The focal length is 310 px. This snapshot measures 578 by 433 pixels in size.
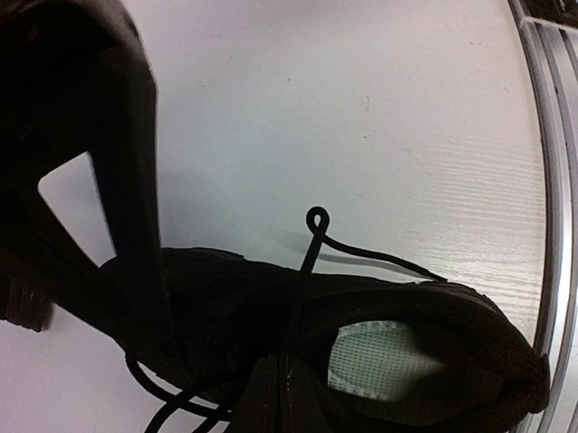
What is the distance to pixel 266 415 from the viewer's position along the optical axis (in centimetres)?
6.1

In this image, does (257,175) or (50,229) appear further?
(257,175)

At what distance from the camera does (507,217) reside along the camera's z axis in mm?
177

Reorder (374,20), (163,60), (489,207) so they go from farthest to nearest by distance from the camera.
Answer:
(163,60) > (374,20) > (489,207)

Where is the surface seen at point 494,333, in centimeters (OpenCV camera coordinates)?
(7.2, 4.2, 8.1)

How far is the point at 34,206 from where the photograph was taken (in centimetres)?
6.3

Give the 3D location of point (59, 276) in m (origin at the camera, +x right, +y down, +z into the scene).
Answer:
(-0.058, 0.017, 0.065)

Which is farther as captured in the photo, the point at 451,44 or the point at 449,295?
the point at 451,44

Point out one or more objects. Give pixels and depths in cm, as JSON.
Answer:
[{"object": "shoe", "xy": [226, 302], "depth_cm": 13.1}]

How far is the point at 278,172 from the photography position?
236 millimetres

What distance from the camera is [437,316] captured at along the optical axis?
10.1cm

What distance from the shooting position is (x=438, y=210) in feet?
0.635

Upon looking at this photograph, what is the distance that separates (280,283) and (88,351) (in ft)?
0.831

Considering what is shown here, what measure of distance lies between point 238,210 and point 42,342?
30.3 cm

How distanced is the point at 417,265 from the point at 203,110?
22.9 centimetres

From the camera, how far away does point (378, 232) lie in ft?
0.663

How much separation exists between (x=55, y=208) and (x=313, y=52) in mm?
350

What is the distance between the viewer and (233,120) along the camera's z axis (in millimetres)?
263
